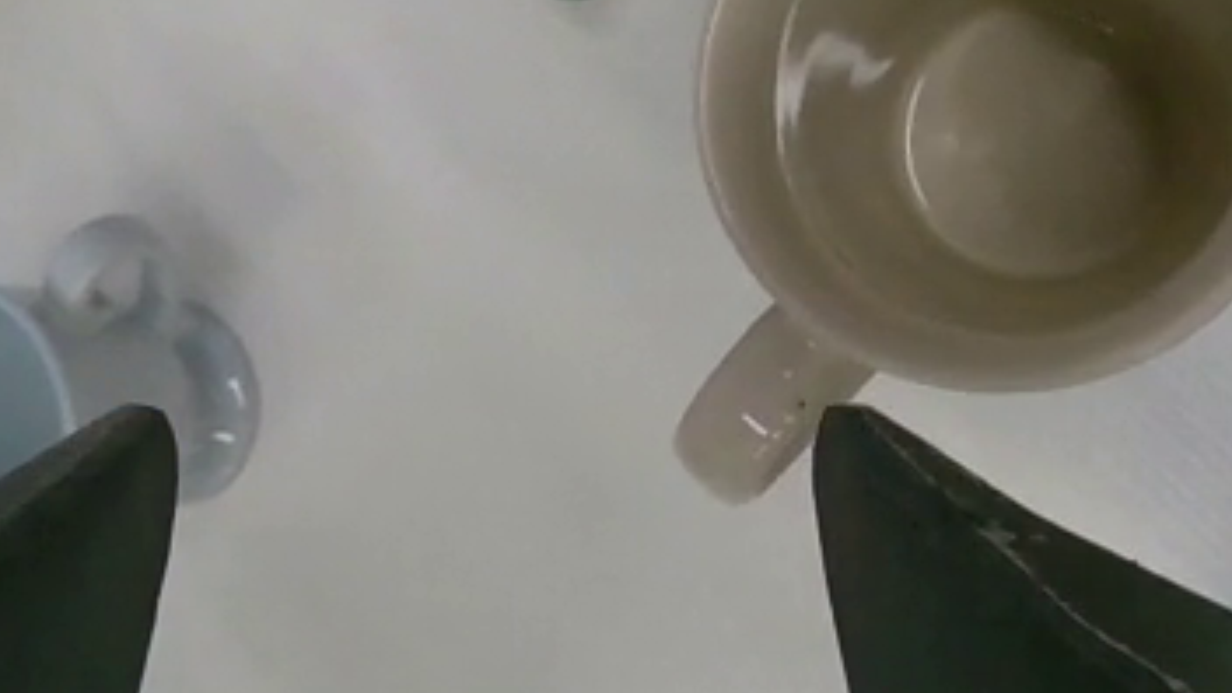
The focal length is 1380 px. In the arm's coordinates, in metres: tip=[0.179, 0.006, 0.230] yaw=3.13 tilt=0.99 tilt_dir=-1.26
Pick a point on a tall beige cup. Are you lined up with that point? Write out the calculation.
Tall beige cup: at (1009, 99)
Going straight down, the gripper lands at: (754, 384)
Error right in the picture ≈ 0.033 m
Error up in the picture ≈ 0.063 m
Picture right, in the arm's axes = (cos(yaw), sin(yaw)) = (cos(3.13), sin(3.13)) = (-1.000, 0.012)
Picture up, in the arm's axes = (-sin(yaw), cos(yaw)) = (-0.012, -1.000)
Move = error right × picture right + error up × picture up = 0.033 × (-1.000, 0.012) + 0.063 × (-0.012, -1.000) = (-0.034, -0.063) m
Target = tip + move = (0.179, 0.006) + (-0.034, -0.063) = (0.145, -0.057) m
Distance to move = √((-0.034)² + (-0.063)²) = 0.072 m
Lined up (within 0.02 m)? 0.072 ≥ 0.02, so no
